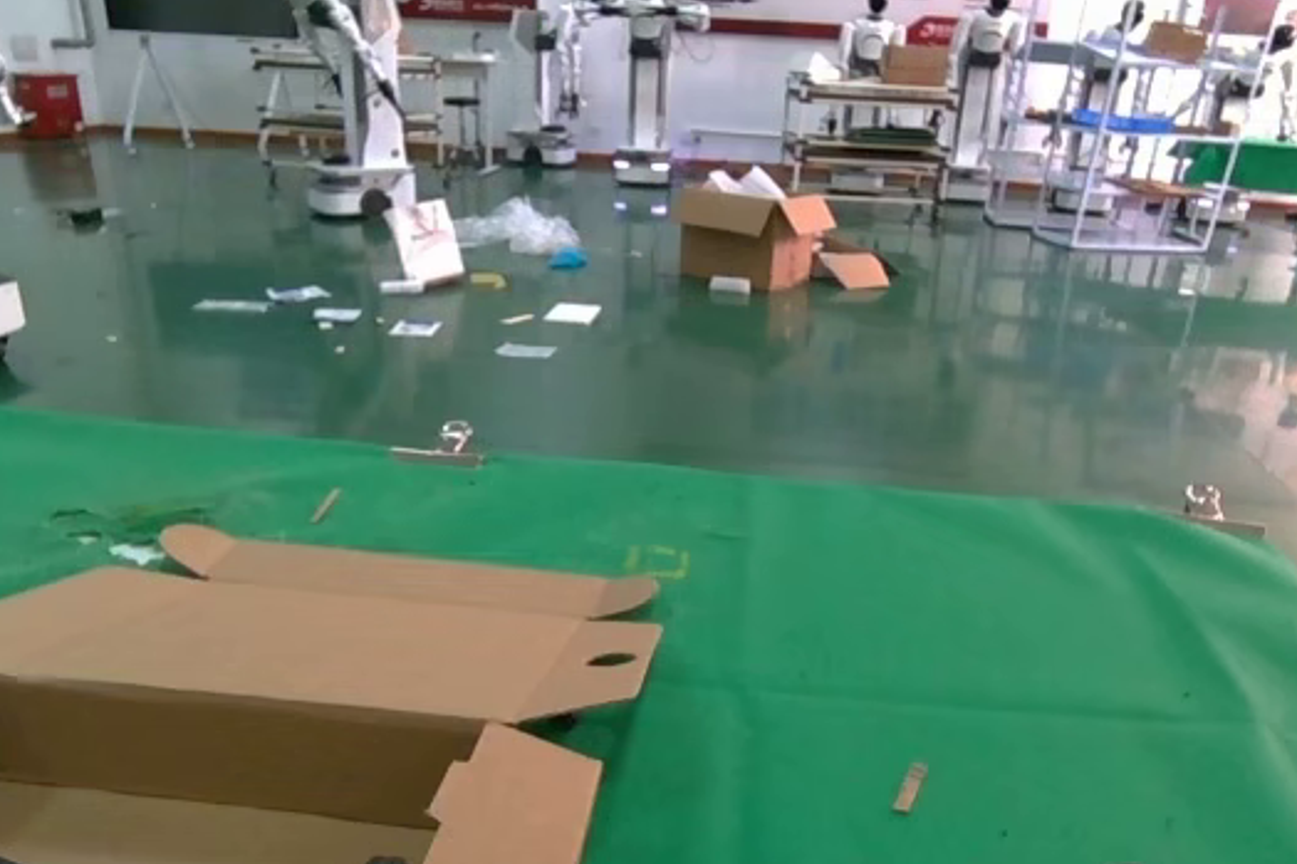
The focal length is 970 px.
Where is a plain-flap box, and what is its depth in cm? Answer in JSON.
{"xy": [758, 241], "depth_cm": 397.4}
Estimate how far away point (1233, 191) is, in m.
5.07
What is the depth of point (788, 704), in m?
0.50
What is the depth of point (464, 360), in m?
3.15
